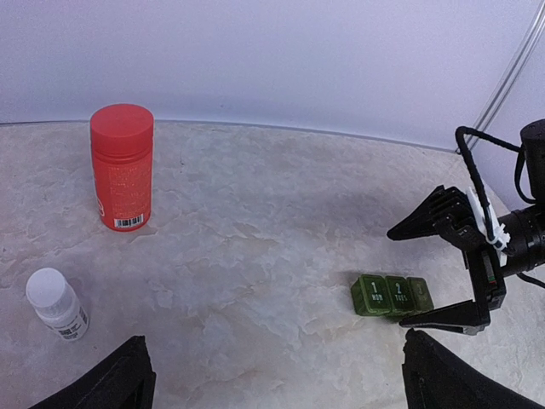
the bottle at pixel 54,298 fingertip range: 14.4 centimeters
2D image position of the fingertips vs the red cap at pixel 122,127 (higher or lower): lower
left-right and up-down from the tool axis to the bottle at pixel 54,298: 13.5 centimeters left and 2.7 centimeters down
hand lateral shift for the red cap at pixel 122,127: 11.1 centimeters left
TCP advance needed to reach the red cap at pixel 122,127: 13.9 centimeters
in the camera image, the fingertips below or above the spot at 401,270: below
